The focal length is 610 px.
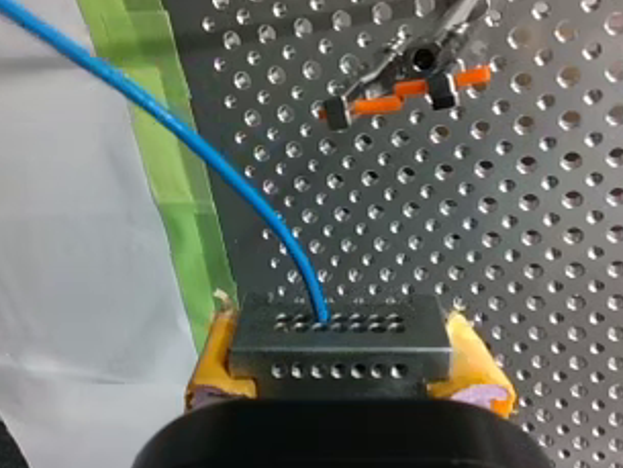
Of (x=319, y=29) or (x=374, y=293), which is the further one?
(x=374, y=293)

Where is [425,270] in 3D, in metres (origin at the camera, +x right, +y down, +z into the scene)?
(0.066, 0.021, 0.350)

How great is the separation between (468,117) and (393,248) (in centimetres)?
8.6

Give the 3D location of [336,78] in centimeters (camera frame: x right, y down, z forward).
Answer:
(1.2, -7.8, 31.3)

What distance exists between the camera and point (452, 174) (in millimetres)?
317

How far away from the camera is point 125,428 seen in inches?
20.35

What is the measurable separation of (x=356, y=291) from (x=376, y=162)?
0.08m

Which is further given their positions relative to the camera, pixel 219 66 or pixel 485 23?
pixel 219 66

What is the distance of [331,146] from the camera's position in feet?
1.10

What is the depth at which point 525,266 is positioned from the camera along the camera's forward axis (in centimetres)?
32.7

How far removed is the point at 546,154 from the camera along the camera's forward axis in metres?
0.30

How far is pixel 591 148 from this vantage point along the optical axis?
0.948 ft

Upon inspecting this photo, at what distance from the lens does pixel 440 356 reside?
109 mm

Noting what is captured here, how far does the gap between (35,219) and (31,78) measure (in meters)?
0.11

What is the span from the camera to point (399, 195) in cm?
33.1

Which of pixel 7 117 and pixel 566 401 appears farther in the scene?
pixel 7 117

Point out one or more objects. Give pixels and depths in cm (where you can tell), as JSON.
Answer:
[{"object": "grey connector block", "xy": [340, 332], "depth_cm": 11.4}, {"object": "blue cable", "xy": [199, 146]}]

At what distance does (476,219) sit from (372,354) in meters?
0.23
